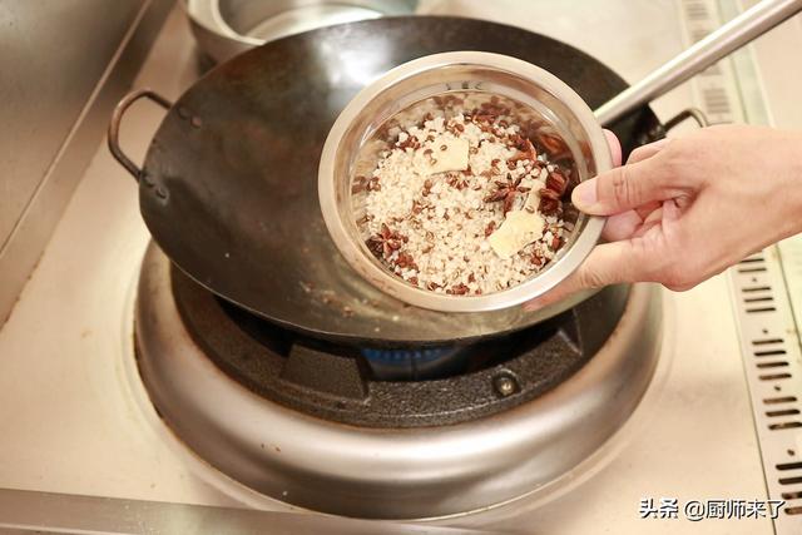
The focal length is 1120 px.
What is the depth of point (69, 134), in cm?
92.8
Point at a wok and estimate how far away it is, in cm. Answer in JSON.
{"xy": [275, 155], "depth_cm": 90.6}
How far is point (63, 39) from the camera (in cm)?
90.9
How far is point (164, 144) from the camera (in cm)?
82.9
